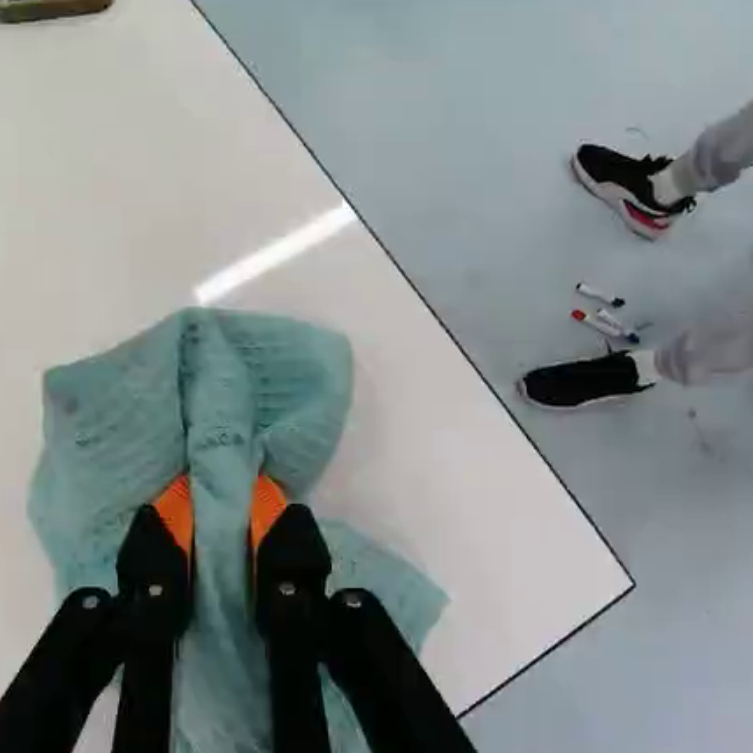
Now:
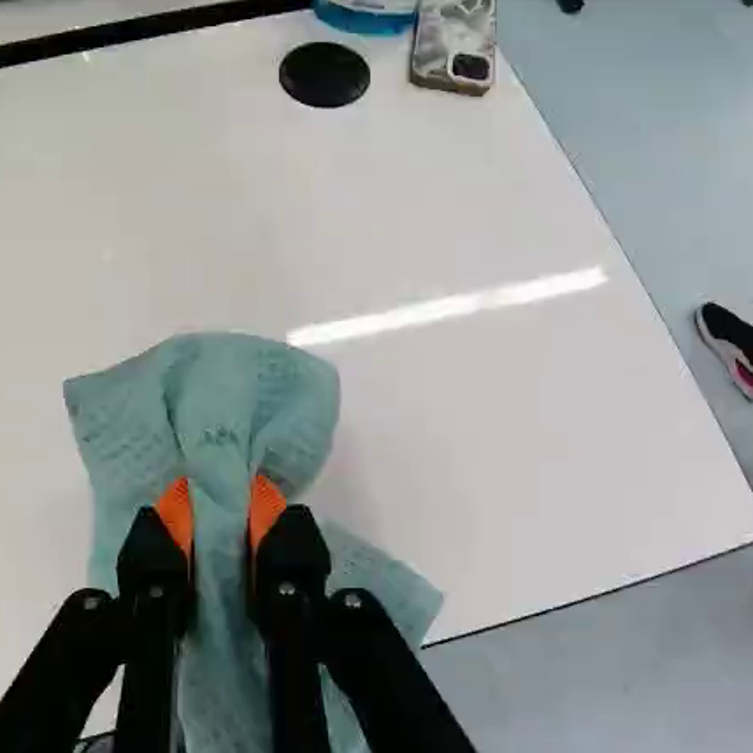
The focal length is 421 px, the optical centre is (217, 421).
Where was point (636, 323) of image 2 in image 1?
[384, 316]
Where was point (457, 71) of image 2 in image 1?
out of view
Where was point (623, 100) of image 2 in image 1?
out of view
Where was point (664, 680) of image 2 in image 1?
[619, 556]
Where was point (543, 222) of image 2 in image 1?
[225, 193]
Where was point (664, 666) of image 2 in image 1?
[616, 543]
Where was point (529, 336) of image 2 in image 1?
hidden
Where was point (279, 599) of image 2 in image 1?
on the gripper
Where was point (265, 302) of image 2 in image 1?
out of view
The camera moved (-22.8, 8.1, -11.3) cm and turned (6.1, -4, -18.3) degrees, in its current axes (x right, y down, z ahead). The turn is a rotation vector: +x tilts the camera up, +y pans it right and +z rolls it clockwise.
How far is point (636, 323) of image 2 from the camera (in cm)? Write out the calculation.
In image 1: (384, 316)
Lens distortion: too large to triangulate
Depth by eye: about 33.8 cm
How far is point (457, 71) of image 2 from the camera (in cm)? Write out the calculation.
In image 1: out of view, so can't triangulate
Depth by eye: about 39.8 cm
